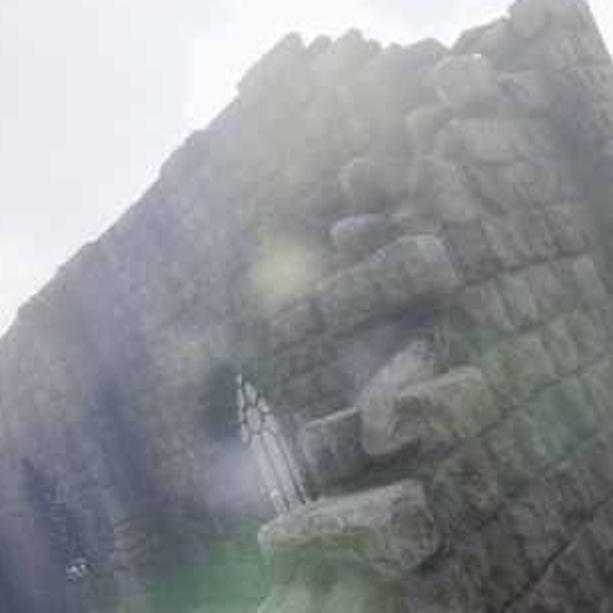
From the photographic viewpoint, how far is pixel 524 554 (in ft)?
11.4

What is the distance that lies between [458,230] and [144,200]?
23.5ft

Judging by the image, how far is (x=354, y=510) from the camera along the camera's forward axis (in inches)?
111

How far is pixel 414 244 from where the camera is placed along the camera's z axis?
12.1ft

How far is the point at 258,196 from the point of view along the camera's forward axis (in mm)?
8663

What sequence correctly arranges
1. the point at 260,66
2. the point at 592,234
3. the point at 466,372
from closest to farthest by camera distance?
the point at 466,372
the point at 592,234
the point at 260,66

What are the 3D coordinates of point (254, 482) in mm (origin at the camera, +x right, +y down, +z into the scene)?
(-892, 2991, 10587)

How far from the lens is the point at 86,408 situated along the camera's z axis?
12.2 meters

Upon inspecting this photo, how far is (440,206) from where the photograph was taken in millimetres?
4154

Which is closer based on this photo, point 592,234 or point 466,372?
point 466,372

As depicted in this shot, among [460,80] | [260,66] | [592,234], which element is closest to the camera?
[460,80]

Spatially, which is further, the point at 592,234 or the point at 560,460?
the point at 592,234

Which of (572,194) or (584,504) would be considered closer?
(584,504)

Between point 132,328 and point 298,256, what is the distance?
4.26 metres

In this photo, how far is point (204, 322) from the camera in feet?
32.5

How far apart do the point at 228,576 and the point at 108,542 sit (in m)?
4.11

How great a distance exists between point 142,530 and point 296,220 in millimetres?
7148

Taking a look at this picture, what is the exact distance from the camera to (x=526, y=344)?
14.0 feet

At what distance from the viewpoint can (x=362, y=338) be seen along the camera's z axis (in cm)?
420

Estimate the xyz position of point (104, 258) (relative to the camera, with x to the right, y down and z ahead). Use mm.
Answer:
(-3627, -836, 11367)

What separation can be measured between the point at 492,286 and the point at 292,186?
14.7 feet

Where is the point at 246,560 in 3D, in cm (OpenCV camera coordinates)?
(-101, 426, 1036)

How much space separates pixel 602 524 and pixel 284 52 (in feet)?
20.4
